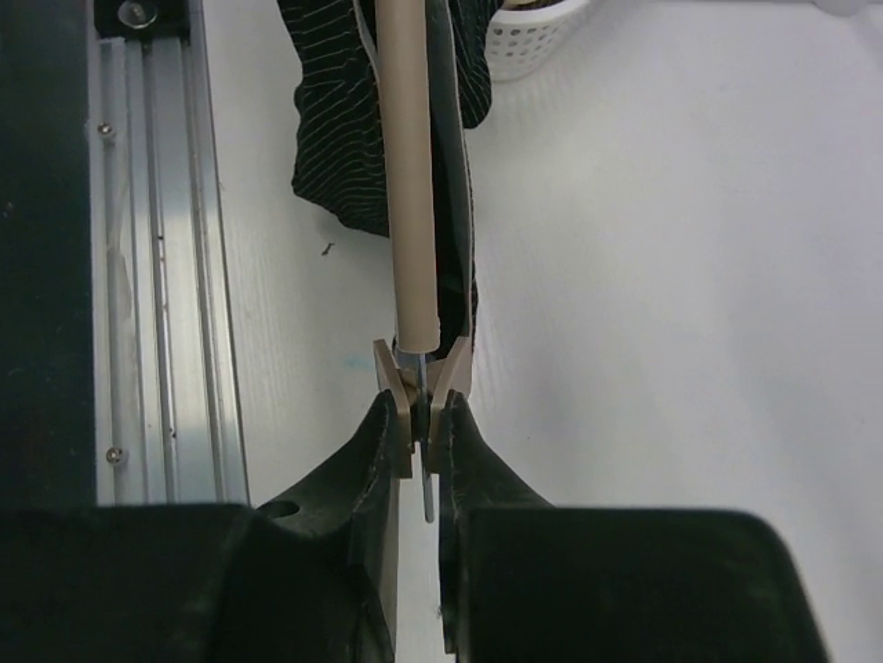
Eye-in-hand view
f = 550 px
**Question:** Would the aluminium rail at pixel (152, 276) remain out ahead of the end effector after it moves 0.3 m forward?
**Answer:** No.

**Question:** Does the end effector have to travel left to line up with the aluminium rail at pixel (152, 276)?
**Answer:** Yes.

